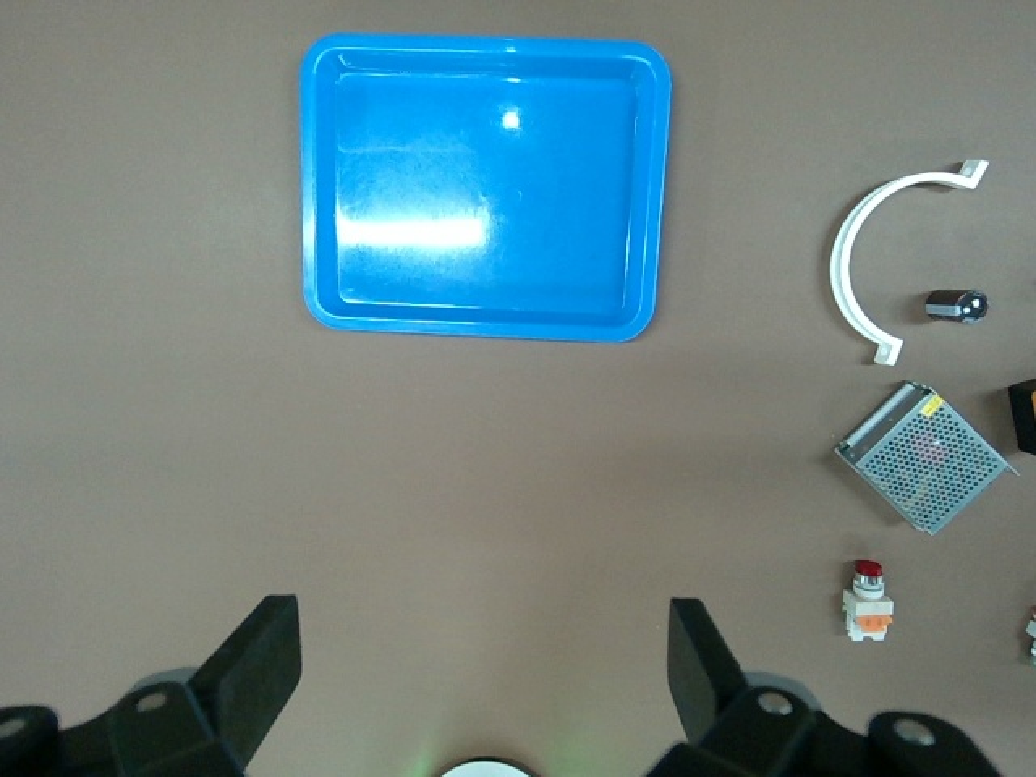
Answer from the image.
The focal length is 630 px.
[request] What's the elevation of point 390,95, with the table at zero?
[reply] 0.0 inches
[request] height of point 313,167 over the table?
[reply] 0.9 inches
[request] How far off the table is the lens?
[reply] 24.5 inches
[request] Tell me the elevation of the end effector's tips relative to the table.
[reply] 18.6 inches
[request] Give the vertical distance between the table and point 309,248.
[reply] 0.9 inches
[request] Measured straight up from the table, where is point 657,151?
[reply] 1.1 inches
